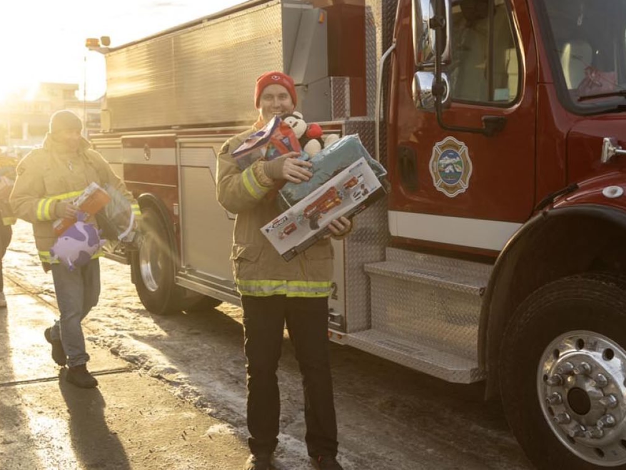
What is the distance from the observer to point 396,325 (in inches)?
198

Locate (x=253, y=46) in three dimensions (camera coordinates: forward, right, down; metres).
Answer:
(6.30, -0.43, -1.36)

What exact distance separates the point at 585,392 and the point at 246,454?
178 centimetres

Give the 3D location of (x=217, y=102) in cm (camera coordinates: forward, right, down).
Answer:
(697, -76, -105)

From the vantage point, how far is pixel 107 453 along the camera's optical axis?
4561mm

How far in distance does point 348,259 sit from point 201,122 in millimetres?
2595

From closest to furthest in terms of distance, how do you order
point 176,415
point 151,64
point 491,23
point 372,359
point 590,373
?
1. point 590,373
2. point 491,23
3. point 176,415
4. point 372,359
5. point 151,64

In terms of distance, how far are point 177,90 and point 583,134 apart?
15.0ft

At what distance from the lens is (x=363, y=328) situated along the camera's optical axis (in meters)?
5.24

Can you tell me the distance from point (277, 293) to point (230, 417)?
1350mm

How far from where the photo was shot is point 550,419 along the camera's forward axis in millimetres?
3794

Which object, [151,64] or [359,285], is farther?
[151,64]

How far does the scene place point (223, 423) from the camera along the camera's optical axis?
4996mm

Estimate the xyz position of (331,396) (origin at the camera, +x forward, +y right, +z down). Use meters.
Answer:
(4.16, 0.09, 0.76)

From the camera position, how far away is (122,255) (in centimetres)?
869

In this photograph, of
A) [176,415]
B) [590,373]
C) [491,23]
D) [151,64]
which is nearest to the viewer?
[590,373]

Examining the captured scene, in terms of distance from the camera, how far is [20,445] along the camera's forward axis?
184 inches

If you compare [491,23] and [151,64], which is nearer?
[491,23]

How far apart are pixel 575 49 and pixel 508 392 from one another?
165cm

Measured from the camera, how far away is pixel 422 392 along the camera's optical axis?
5.59 m

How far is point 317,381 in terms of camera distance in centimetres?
410

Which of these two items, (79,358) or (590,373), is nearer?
(590,373)

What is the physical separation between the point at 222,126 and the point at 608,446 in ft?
13.9
